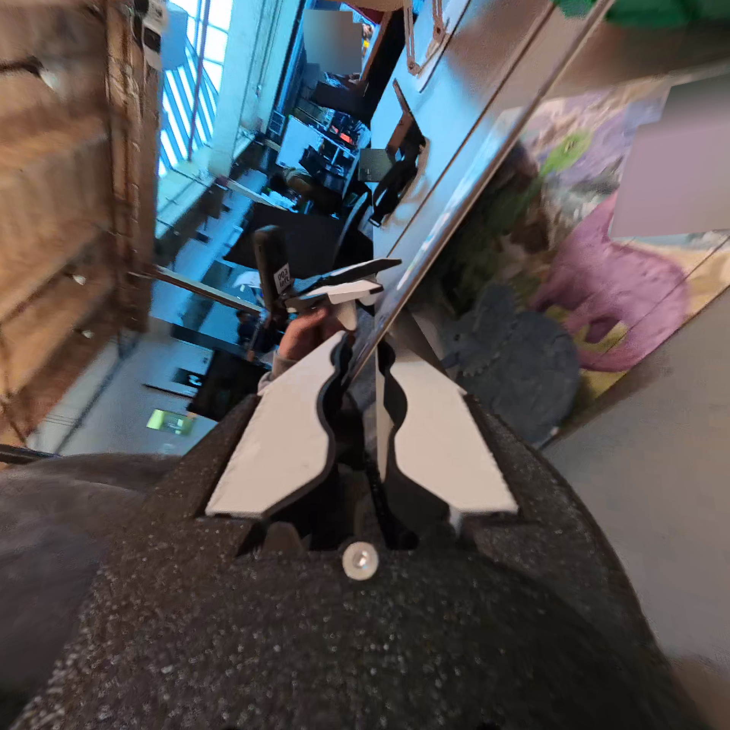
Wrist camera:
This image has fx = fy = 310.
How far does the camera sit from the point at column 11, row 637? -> 203 mm
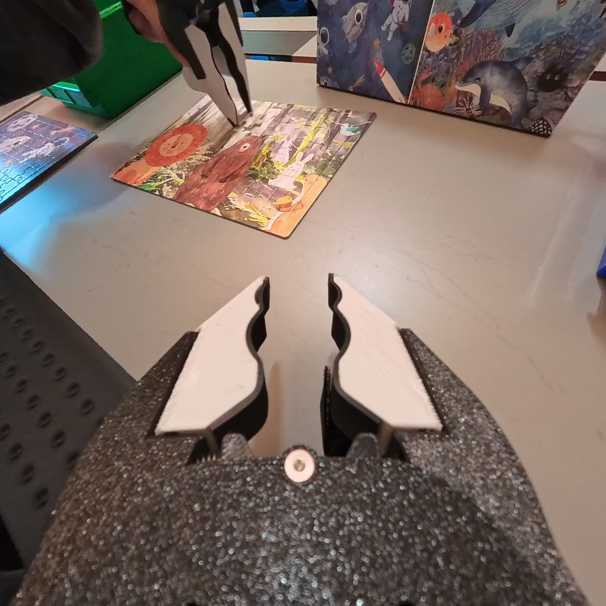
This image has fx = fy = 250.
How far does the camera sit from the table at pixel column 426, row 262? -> 206 mm
